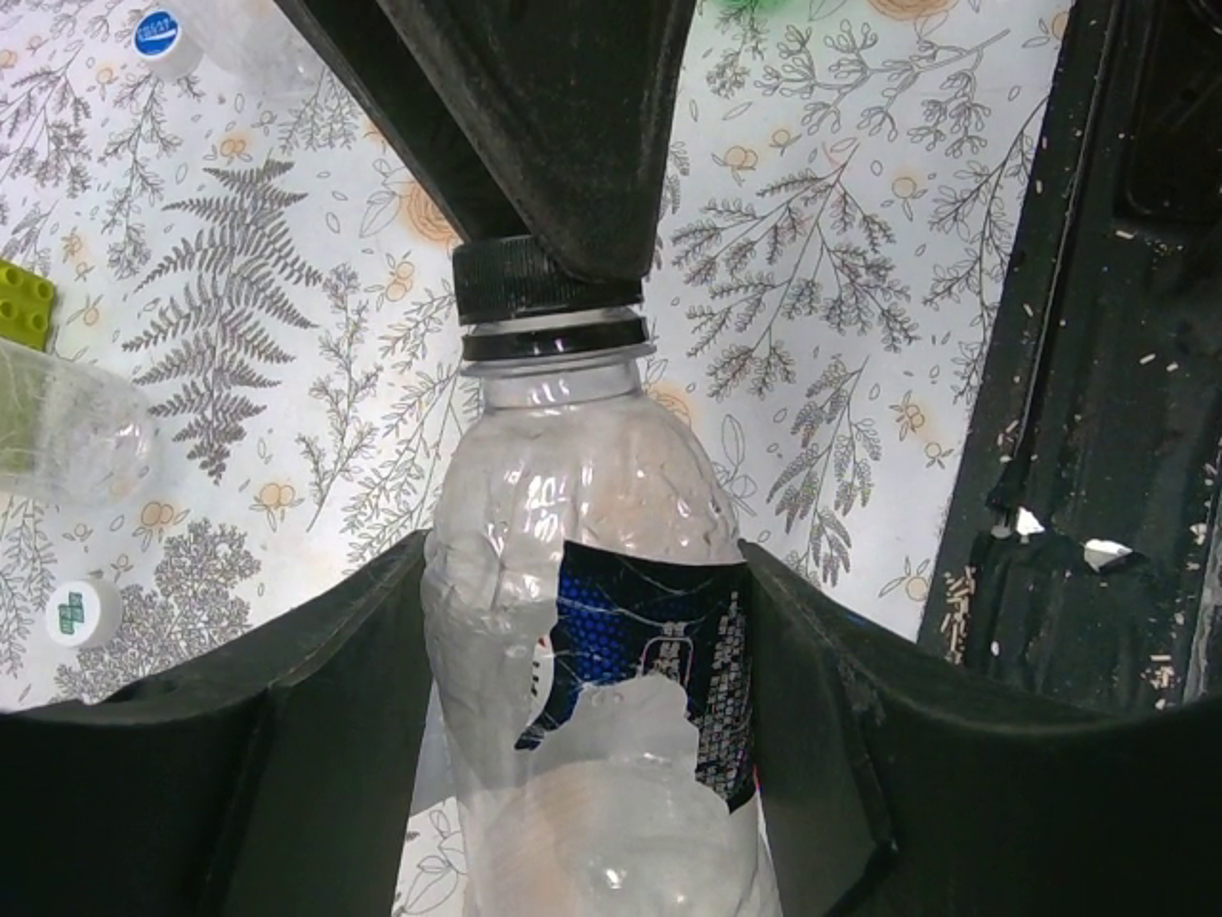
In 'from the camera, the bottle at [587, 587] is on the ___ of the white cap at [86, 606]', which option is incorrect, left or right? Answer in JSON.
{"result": "left"}
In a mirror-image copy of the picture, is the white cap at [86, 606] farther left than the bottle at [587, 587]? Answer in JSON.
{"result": "no"}
